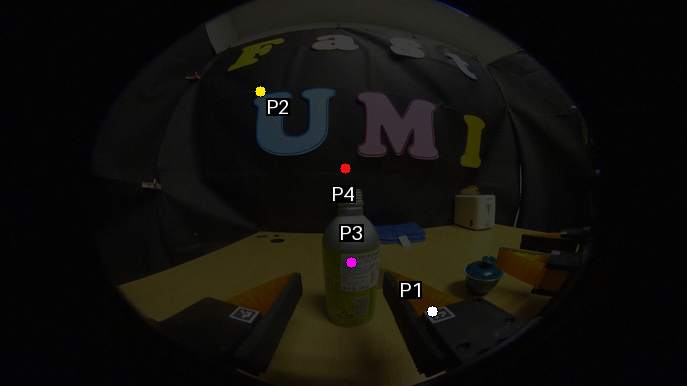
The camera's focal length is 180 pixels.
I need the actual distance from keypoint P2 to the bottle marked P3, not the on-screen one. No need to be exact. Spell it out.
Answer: Seventy-nine centimetres
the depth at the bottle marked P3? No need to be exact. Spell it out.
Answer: Sixteen centimetres
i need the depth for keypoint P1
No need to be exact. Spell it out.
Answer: Seven centimetres
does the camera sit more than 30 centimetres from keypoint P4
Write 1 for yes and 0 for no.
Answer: 1
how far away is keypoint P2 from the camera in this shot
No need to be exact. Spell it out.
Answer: Fifty-four centimetres
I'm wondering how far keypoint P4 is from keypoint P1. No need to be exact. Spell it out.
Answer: Sixty-two centimetres
